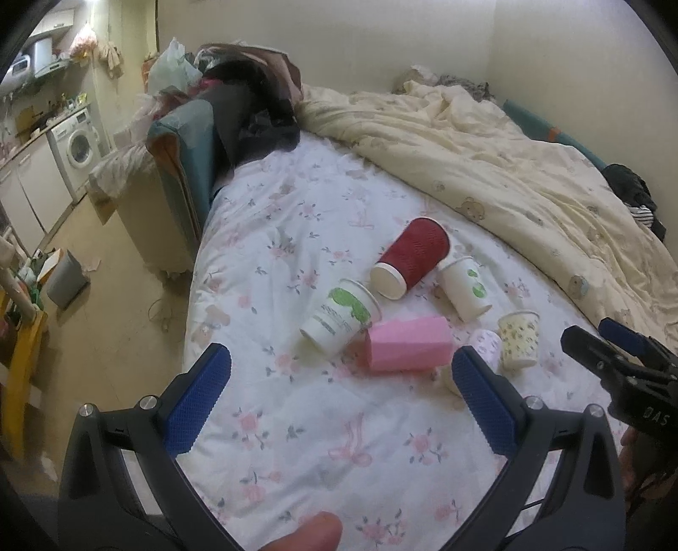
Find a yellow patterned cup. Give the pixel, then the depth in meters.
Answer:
(520,339), 0.286 meters

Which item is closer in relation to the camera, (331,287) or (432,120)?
(331,287)

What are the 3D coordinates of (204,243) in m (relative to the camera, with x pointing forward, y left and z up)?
(0.416, 0.240, 0.050)

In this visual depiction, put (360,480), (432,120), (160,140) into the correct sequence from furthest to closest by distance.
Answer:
(432,120) → (160,140) → (360,480)

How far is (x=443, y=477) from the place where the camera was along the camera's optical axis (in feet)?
0.690

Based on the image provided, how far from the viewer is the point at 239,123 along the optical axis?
0.617 meters

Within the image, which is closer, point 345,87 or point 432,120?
point 432,120

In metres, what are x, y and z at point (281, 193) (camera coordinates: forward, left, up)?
(0.517, 0.124, 0.164)

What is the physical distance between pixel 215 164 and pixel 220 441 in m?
0.520

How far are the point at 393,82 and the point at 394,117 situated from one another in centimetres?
81.0

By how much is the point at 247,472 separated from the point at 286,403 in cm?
9.5

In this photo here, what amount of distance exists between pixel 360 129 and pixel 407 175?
0.213 meters

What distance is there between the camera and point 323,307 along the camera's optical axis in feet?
0.976

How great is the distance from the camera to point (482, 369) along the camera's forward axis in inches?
3.36

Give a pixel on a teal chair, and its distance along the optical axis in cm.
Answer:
(187,148), 35.2 cm

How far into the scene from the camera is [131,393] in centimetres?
60.5

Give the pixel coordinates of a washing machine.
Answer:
(81, 146)

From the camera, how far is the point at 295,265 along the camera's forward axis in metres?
0.404

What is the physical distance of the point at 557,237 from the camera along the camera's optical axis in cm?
41.8

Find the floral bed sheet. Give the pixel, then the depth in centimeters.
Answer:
(297,424), 24.6 centimeters

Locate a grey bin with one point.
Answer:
[66,278]

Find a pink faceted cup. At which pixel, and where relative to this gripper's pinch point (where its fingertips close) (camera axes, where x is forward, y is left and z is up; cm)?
[407,344], offset (15.1, -7.6, -4.7)

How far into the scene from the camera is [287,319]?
0.342 meters
